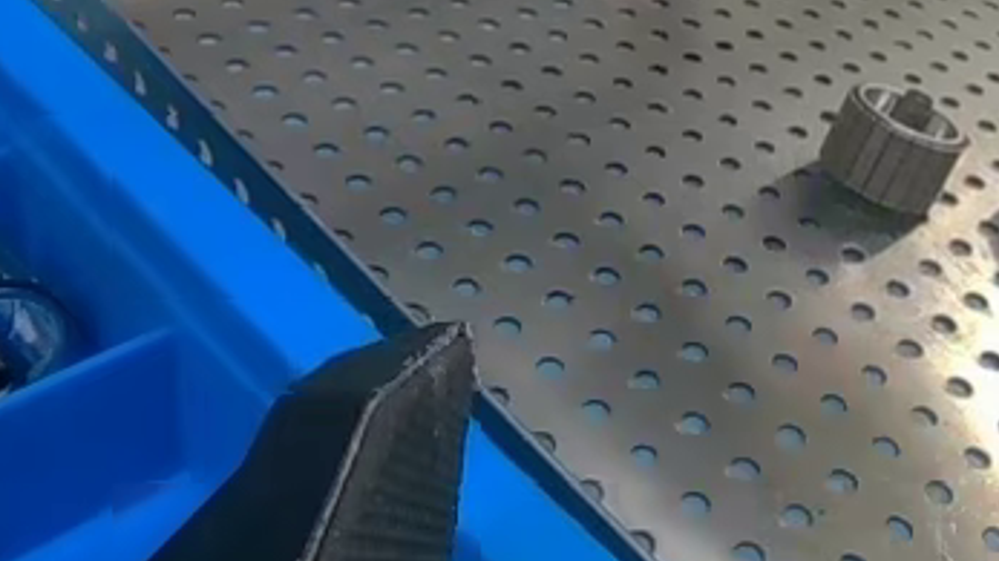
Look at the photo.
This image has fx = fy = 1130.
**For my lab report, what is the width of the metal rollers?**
Around 34 mm

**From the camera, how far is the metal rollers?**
Around 294 mm

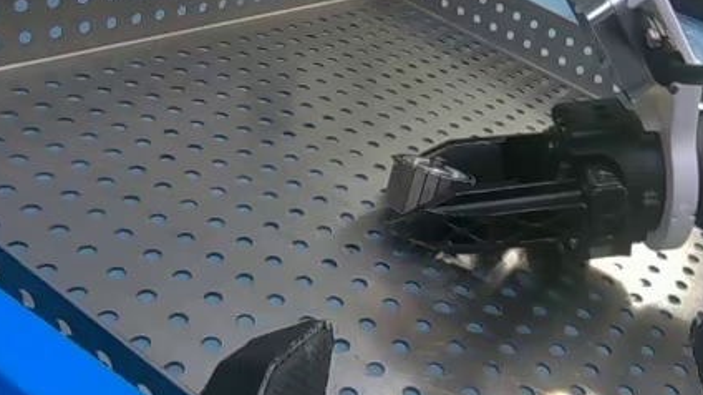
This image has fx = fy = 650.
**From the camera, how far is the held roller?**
Around 263 mm

